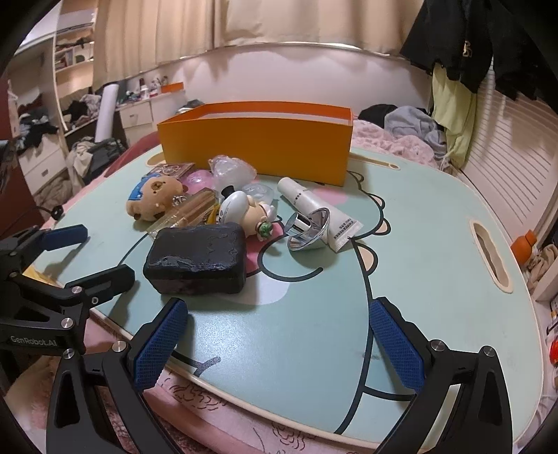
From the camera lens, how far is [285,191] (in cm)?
18.5

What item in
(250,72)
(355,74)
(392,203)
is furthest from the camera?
(250,72)

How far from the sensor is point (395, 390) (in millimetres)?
75

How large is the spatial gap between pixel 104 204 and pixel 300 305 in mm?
260

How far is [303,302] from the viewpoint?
0.118 m

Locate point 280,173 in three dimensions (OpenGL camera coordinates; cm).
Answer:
(0.2, 6.9, -22.6)

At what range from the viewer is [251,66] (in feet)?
3.825

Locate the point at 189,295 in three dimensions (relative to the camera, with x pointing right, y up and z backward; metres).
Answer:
(-0.054, -0.036, -0.118)

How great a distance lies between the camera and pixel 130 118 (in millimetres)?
1166

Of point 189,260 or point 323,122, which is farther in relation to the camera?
point 323,122

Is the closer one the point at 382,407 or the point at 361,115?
the point at 382,407

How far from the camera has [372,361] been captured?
90 millimetres

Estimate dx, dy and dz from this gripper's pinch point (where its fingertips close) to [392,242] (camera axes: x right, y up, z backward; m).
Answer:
(0.090, 0.031, -0.026)

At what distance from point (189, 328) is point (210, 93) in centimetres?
179.2

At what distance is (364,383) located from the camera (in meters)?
0.081

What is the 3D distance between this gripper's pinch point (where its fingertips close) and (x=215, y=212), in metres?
0.076

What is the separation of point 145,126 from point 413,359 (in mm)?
1778

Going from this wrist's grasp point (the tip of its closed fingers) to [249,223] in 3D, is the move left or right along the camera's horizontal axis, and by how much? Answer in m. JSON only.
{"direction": "left", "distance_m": 0.021}

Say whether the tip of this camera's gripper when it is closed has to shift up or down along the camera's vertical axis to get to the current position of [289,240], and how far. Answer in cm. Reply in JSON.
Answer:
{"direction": "up", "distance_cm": 3.4}

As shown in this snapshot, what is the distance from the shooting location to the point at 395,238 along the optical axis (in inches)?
6.28

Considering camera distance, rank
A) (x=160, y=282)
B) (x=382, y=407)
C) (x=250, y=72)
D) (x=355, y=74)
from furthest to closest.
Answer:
1. (x=250, y=72)
2. (x=355, y=74)
3. (x=160, y=282)
4. (x=382, y=407)

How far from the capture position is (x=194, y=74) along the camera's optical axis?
124.8 cm

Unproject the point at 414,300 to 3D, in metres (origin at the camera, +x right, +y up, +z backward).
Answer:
(0.089, -0.042, -0.116)

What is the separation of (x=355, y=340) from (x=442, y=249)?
0.122 meters

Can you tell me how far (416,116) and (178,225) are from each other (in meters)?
1.336

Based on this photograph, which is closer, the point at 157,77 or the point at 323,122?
the point at 323,122

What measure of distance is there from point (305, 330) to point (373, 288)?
0.052 meters
